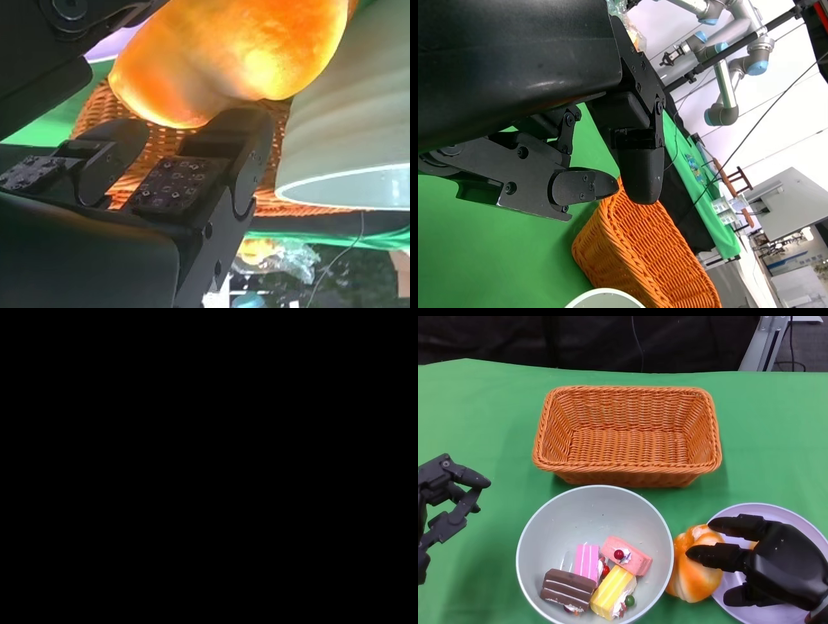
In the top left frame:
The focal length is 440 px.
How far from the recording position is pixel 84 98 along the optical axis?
0.358 metres

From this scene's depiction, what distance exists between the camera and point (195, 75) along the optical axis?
123 millimetres

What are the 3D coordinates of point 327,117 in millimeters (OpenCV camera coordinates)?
(48, -15, 174)

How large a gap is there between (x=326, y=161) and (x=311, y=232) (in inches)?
36.14

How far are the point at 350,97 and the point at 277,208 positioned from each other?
1.131 ft

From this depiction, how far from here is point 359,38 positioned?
6.82 inches

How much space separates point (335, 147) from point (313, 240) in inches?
38.39

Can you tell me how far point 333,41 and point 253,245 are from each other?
38.64 inches

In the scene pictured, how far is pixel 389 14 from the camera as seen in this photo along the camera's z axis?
6.56 inches

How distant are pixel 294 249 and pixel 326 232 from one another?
3.56 inches

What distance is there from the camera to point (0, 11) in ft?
0.226

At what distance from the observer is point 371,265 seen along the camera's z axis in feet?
11.936

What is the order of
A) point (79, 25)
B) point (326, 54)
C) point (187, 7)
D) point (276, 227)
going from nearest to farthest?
point (79, 25) → point (187, 7) → point (326, 54) → point (276, 227)

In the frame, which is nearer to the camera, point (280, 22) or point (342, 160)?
point (280, 22)

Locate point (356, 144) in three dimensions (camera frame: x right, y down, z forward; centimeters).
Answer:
(5.3, -0.3, 15.5)

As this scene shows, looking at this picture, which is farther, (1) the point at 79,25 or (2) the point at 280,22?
(2) the point at 280,22

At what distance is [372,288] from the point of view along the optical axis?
364.6cm

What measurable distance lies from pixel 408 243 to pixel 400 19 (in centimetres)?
111.8

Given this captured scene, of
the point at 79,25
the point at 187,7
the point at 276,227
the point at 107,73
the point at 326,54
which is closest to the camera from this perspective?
the point at 79,25

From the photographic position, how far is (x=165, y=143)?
258 mm

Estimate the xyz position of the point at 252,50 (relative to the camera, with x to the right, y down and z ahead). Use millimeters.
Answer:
(13, -30, 124)

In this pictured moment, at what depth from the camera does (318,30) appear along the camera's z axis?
13.0cm
